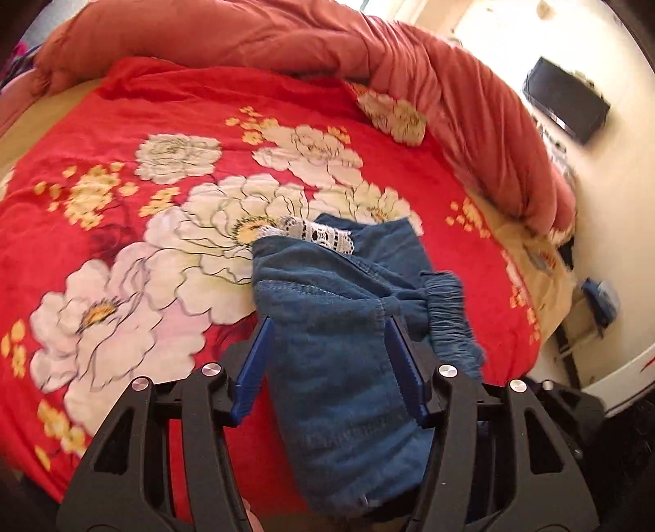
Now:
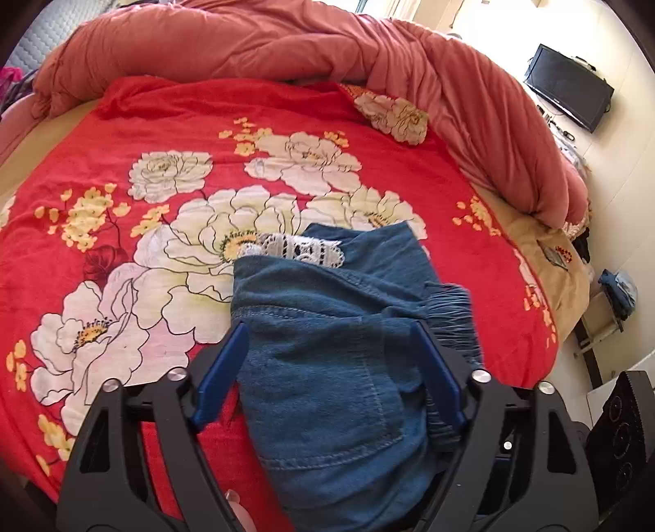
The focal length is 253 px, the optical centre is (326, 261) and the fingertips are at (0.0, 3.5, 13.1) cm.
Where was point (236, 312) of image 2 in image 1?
[258, 285]
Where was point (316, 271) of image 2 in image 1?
[333, 256]
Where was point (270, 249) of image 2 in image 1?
[291, 232]
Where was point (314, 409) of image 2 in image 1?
[338, 385]
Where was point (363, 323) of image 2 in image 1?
[383, 303]
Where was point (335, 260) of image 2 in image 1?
[346, 248]
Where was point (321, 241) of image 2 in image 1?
[334, 229]
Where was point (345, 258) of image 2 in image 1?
[354, 247]
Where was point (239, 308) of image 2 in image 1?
[261, 281]
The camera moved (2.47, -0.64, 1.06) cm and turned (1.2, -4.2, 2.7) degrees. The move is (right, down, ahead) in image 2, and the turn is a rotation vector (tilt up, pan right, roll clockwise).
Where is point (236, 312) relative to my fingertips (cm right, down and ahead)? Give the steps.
Same point in image 1: (258, 285)
Lens distortion: too large to triangulate
Depth ~ 14.8 cm
Right of the camera ~ -5.6 cm
Down from the camera ~ 3.2 cm
Offset = (right, down, depth) - fingertips = (-5.6, 3.2, 14.8) - (0.0, 3.5, 13.1) = (-5.6, -0.3, 1.7) cm
Between the fingers? no
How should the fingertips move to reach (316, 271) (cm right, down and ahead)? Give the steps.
Same point in image 1: (333, 256)
Lens distortion: small
With the camera's turn undone = (333, 256) rotated by (-1.2, 4.2, -2.7) degrees = (352, 261)
Shift in x = 352 - 316 = 36 px
Pixels from centre = 352 - 326 = 26 px
Depth = (focal length * move right - pixels from centre * move ahead) / shift = (253 * 2.47 - 26 * 1.06) / 36 = (624.91 - 27.56) / 36 = 597.35 / 36 = 16.6 cm
Right of the camera = (x - centre x) * depth / focal length = (316 - 326) * 16.6 / 253 = -0.7 cm
Down from the camera = (y - centre y) * depth / focal length = (271 - 261) * 16.6 / 253 = 0.7 cm
Offset = (right, down, depth) - fingertips = (-0.7, 0.7, 16.6) - (0.0, 3.5, 13.1) = (-0.7, -2.8, 3.5) cm
Between the fingers? no
